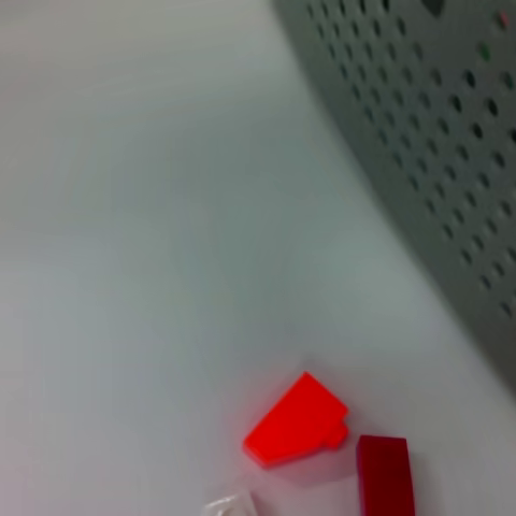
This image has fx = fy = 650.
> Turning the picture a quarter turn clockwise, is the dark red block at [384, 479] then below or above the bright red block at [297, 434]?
Below
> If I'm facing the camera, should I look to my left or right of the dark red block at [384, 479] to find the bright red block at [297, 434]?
Right
